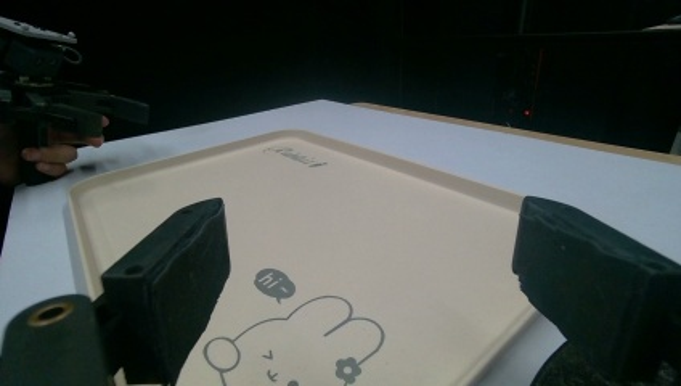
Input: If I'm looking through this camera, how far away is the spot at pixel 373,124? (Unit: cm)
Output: 53.1 centimeters or so.
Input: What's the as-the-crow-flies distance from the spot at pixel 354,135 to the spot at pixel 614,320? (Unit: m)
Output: 0.434 meters
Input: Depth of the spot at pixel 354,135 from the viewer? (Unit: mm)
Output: The spot at pixel 354,135 sits about 485 millimeters away.
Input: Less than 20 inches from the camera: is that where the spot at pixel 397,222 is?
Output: yes
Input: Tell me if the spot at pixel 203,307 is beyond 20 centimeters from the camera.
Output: no
